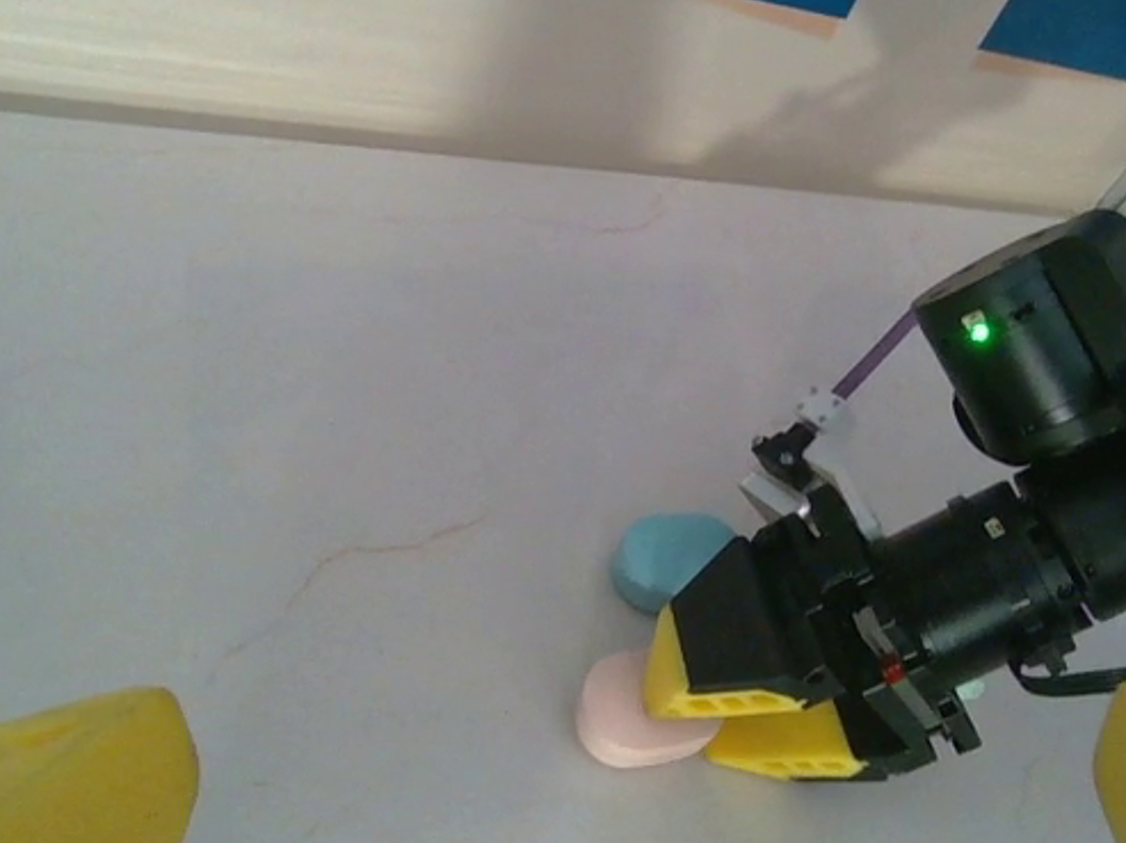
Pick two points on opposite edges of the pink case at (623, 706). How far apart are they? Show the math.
Real size ~ 4.6 cm
Opposite edges: (588, 672), (678, 760)
Size in pixels = sqrt((678 - 588)**2 + (760 - 672)**2) = 126 px
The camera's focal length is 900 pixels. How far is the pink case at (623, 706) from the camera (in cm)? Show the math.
Depth = focal length * real size / size in pixels = 900 * 4.6 / 126 = 32.9 cm
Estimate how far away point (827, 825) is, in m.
0.35
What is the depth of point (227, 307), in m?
0.43
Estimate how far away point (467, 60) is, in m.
0.56
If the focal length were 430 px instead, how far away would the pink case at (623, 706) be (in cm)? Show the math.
Depth = focal length * real size / size in pixels = 430 * 4.6 / 126 = 15.7 cm
